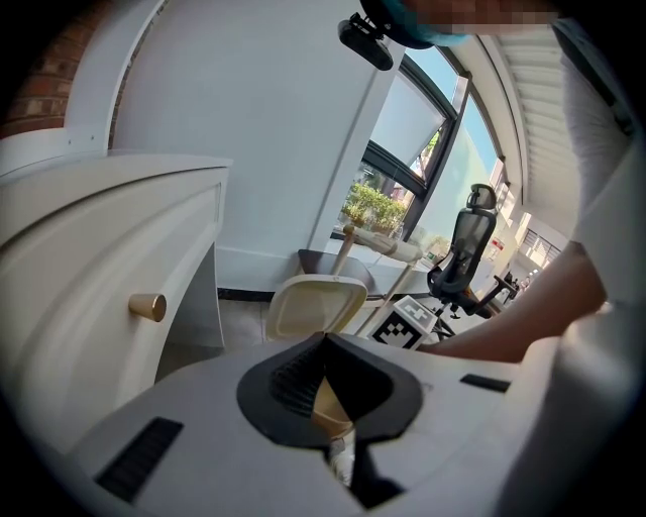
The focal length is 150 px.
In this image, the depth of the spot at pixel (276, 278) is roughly 34 inches.
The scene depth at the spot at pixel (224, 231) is 25 inches.
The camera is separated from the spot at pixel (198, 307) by 16 inches.
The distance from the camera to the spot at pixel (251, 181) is 22 inches.
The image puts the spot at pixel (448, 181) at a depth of 49 inches.
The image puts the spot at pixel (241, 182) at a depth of 22 inches.
